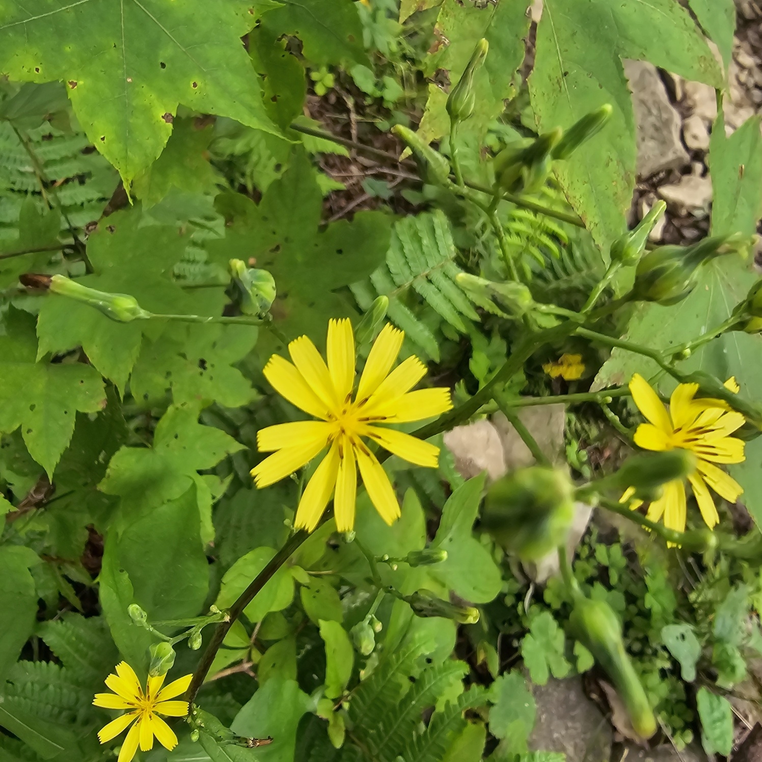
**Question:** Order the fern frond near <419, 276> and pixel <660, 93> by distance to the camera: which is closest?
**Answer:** the fern frond near <419, 276>

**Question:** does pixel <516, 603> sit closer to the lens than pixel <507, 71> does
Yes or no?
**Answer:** no

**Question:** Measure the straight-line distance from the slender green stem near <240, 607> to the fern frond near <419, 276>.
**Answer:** 13.8 centimeters

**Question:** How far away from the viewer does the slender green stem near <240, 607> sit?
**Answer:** 15.7 centimeters

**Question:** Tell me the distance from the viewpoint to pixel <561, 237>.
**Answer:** 30.8 centimeters

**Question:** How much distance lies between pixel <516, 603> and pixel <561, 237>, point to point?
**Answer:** 12.3 centimeters

